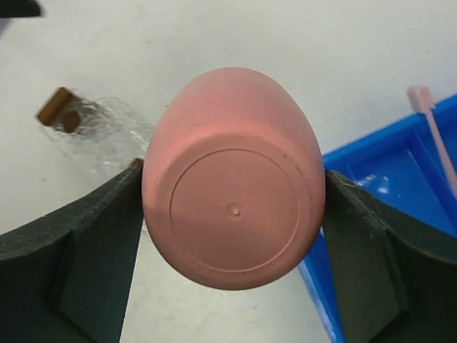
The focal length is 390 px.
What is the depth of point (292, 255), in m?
0.116
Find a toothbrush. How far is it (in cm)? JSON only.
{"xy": [419, 94], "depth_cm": 39.0}
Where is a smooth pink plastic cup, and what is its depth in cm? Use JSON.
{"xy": [234, 170], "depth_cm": 11.0}
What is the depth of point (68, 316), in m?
0.078
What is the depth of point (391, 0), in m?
0.541
